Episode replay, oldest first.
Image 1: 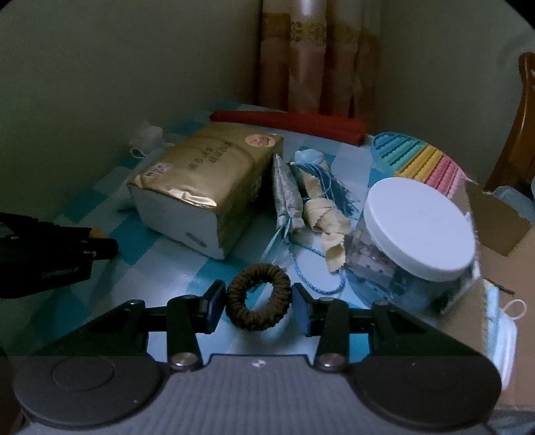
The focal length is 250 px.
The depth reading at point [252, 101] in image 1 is 23.4 inches.
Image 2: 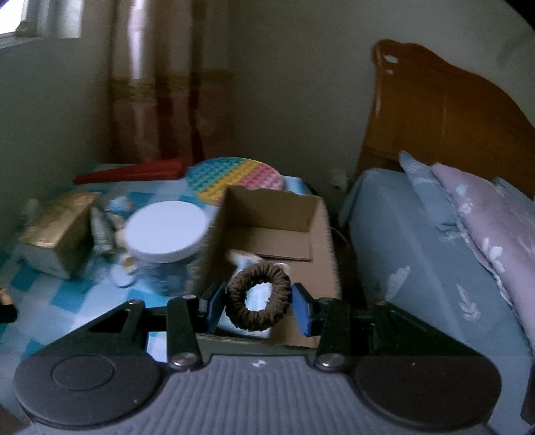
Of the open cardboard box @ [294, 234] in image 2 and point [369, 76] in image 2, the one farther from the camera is point [369, 76] in image 2.
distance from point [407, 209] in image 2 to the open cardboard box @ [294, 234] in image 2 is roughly 22.2 inches
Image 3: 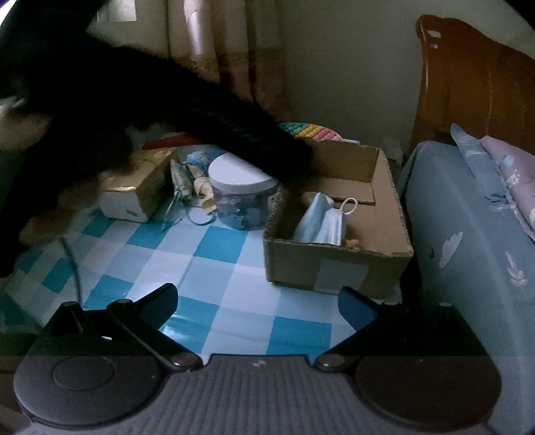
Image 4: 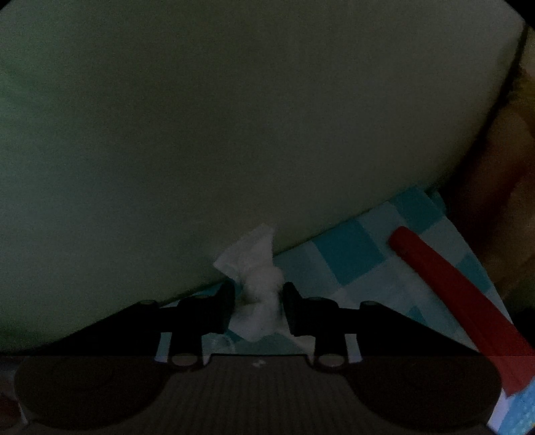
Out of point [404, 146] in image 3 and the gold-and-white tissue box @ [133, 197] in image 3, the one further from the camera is point [404, 146] in image 3.
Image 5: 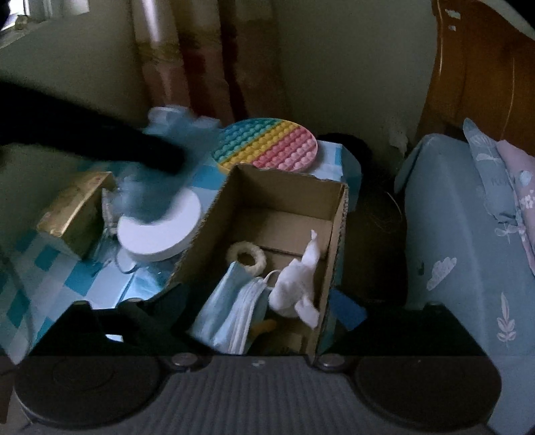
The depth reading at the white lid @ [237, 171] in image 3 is 11.5 inches.
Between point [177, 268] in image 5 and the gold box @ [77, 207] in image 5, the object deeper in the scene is the gold box @ [77, 207] in image 5.
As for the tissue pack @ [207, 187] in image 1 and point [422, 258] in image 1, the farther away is the tissue pack @ [207, 187] in image 1.
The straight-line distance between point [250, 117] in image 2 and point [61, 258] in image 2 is 39.9 inches.
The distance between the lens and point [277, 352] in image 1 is 6.0 inches.
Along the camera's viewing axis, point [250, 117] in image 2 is 41.9 inches out.
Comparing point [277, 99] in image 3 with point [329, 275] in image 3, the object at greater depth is point [277, 99] in image 3.
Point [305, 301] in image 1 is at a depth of 4.5 inches.
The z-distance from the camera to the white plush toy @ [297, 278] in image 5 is 8.7 inches.
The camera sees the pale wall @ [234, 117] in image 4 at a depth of 3.6 inches.
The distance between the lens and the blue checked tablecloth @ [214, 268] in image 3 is 10.7 inches.
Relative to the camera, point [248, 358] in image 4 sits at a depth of 2.5 inches.
